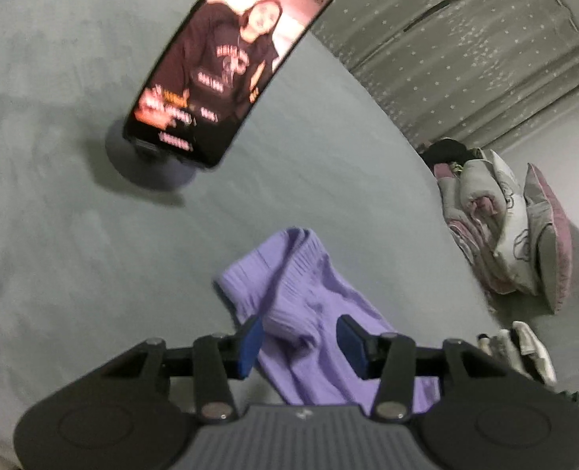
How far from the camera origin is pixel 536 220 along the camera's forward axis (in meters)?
0.911

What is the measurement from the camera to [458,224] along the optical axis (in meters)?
1.087

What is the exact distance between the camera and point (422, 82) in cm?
213.0

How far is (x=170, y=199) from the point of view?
0.687 ft

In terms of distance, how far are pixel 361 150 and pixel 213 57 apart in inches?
21.00

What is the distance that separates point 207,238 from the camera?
0.218 meters

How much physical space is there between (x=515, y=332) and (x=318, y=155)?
684mm

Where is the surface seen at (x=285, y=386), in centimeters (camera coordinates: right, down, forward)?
(-0.4, 10.6, 18.9)

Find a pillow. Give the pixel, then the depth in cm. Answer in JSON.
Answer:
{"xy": [508, 234], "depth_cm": 95.0}

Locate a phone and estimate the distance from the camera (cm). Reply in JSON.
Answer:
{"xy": [226, 72], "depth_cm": 17.3}

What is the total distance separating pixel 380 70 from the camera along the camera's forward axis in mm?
2186

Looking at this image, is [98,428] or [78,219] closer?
[98,428]

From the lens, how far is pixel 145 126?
0.556ft

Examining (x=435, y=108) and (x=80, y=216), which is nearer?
(x=80, y=216)

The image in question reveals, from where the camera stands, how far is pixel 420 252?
591mm

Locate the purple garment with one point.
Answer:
(298, 306)

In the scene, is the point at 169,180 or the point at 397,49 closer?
the point at 169,180

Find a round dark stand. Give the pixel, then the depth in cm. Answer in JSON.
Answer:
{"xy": [147, 171], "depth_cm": 20.6}

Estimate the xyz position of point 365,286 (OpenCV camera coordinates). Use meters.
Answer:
(0.093, 0.062, 0.350)

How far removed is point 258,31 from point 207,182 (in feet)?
0.438
